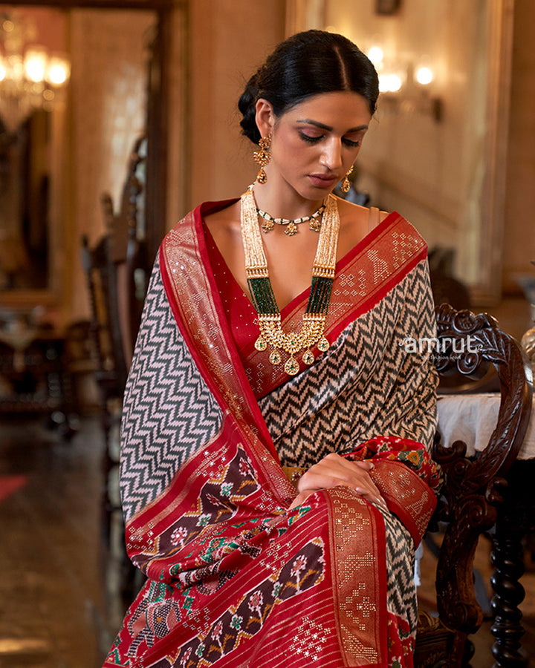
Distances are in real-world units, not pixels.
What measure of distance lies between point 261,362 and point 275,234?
332mm

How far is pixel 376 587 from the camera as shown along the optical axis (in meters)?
1.36

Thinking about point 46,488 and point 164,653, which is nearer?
point 164,653

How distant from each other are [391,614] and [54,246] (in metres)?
8.07

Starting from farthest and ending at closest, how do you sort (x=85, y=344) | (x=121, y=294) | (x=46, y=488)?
1. (x=85, y=344)
2. (x=46, y=488)
3. (x=121, y=294)

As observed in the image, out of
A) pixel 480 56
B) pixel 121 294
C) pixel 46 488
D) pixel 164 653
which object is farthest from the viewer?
pixel 480 56

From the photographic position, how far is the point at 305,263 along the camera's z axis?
74.4 inches

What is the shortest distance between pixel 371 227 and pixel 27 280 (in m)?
7.54

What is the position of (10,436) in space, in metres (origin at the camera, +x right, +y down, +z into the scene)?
(-2.23, 0.89, 7.33)

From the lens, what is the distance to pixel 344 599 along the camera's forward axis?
4.37ft

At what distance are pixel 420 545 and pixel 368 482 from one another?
3.14 feet

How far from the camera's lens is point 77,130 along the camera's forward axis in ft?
29.3

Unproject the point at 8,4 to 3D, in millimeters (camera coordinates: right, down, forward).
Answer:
(-2259, -2875, 7387)

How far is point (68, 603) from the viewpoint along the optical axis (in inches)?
118

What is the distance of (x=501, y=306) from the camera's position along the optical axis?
685 centimetres

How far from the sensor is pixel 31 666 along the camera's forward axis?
95.6 inches

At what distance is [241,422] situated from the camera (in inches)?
65.4

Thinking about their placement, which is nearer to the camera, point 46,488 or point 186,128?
point 46,488

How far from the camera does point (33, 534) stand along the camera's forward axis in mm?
3971

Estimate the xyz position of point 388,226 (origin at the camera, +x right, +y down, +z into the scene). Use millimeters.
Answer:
(274, -243, 1918)

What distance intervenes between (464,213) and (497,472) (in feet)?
17.4

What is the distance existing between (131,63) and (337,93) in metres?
7.43

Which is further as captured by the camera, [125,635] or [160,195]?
[160,195]
